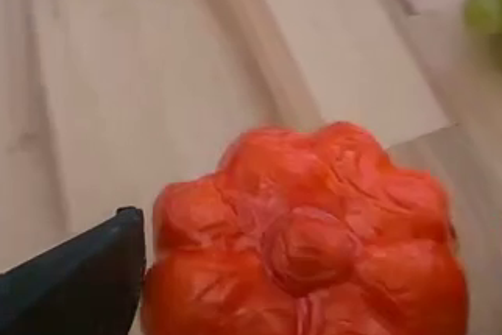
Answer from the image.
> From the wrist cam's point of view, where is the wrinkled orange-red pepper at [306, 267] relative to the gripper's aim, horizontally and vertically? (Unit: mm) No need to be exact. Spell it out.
Left by six millimetres, down by three millimetres.
